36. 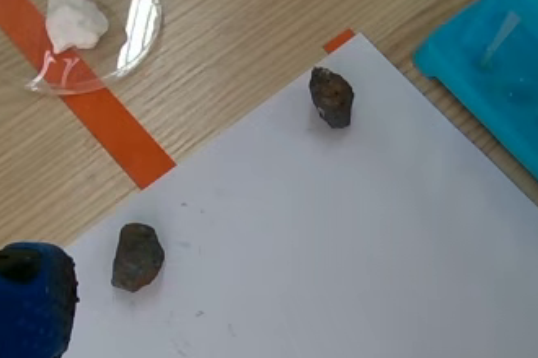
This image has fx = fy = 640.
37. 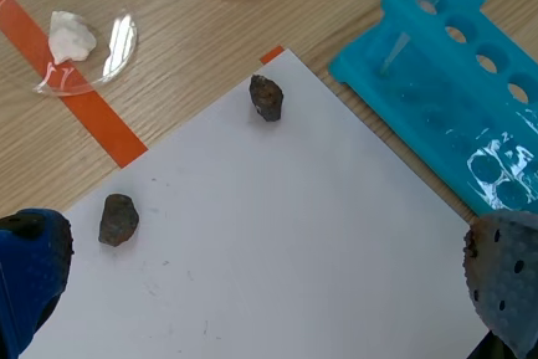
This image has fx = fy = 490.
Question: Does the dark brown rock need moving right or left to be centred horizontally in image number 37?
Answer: Right

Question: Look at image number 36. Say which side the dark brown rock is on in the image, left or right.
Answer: Left

